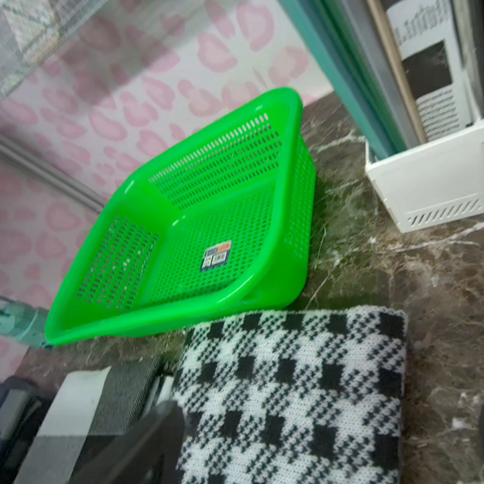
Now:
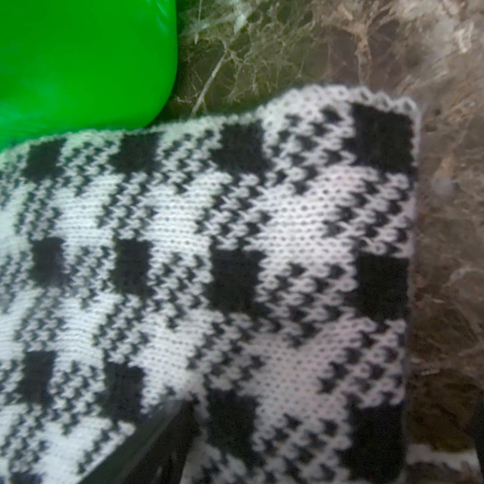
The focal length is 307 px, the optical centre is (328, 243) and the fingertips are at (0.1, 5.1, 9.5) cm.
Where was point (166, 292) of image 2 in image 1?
[300, 382]
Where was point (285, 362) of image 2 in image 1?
[349, 411]
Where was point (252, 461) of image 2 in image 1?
[332, 458]
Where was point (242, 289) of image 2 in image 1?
[334, 379]
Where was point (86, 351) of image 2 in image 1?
[258, 410]
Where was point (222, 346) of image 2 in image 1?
[324, 405]
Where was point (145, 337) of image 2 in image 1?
[288, 403]
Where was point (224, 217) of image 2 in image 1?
[329, 350]
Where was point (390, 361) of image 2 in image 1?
[392, 415]
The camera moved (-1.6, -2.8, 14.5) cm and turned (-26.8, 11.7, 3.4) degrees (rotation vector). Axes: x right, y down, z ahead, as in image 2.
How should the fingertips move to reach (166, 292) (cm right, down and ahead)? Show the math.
In image 1: (300, 382)
Lens distortion: small
With the camera's turn undone = (300, 382) rotated by (26.8, -11.7, -3.4) degrees = (243, 235)
Shift in x = 243 - 166 = 77 px
Pixels from centre = 243 - 328 = -85 px
Depth = (focal length × move right - pixels from centre × move ahead) / shift = (307 × (-1.6) - (-85) × 14.5) / 77 = (-491.2 - (-1232.5)) / 77 = 741.3 / 77 = 9.6 cm
Right of the camera = (x - centre x) × depth / focal length = (166 - 328) × 9.6 / 307 = -5.1 cm
Down from the camera = (y - centre y) × depth / focal length = (292 - 243) × 9.6 / 307 = 1.5 cm
Offset = (right, down, depth) - fingertips = (-5.1, 1.5, 9.6) - (0.1, 5.1, 9.5) = (-5.2, -3.6, 0.1) cm
Between the fingers? no
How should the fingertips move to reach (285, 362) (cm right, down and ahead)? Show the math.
In image 1: (349, 411)
Lens distortion: small, but non-square pixels can throw off triangulation
Depth ≈ 8.3 cm
Right of the camera ≈ -1.2 cm
Down from the camera ≈ 3.0 cm
Offset = (right, down, depth) - fingertips = (-1.2, 3.0, 8.3) - (0.1, 5.1, 9.5) = (-1.3, -2.1, -1.2) cm
Between the fingers? no
